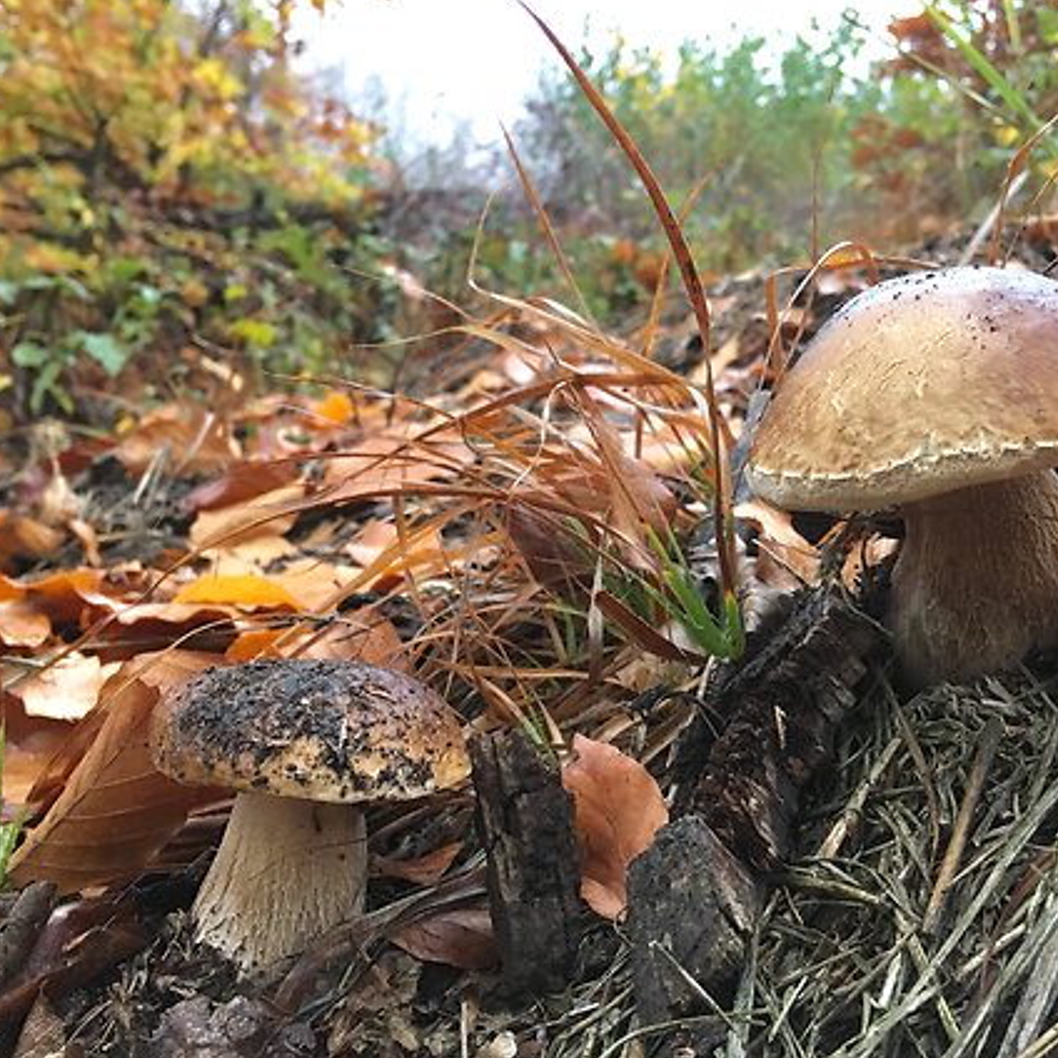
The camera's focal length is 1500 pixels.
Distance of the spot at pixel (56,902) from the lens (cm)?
33.7 cm
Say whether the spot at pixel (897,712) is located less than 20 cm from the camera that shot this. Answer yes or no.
no
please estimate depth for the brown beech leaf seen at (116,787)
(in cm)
33.1 cm
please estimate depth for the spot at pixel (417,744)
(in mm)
303 mm
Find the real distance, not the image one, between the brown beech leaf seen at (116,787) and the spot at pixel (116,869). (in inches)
0.8 in
